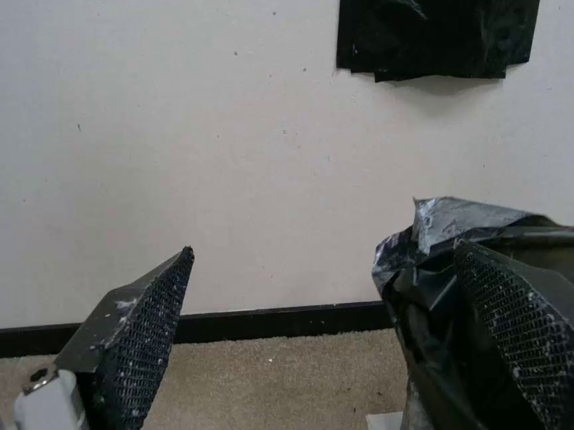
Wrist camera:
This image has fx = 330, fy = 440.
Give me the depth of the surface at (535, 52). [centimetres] 50.4 centimetres
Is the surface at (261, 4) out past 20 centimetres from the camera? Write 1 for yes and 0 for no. 1
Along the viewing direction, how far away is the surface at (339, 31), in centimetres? 47.4 centimetres
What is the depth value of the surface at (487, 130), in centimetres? 54.2 centimetres
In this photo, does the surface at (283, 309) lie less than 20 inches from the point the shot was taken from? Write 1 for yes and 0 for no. 0
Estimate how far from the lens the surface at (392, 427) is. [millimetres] 530 millimetres
